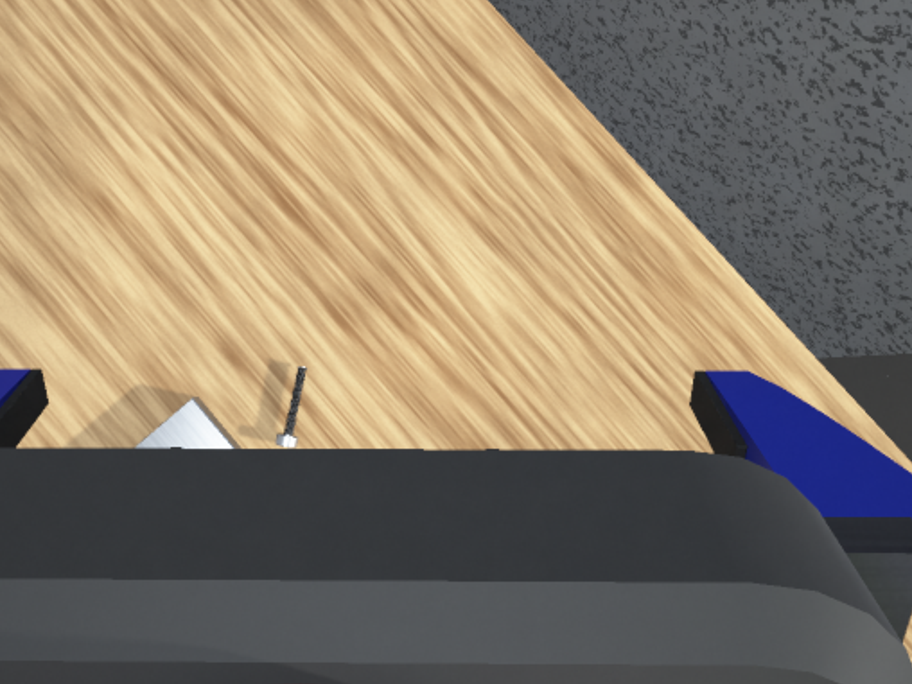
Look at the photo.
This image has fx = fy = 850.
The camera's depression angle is 86°.
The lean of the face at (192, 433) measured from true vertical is 90°.
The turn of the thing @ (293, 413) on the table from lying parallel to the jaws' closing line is 79°.
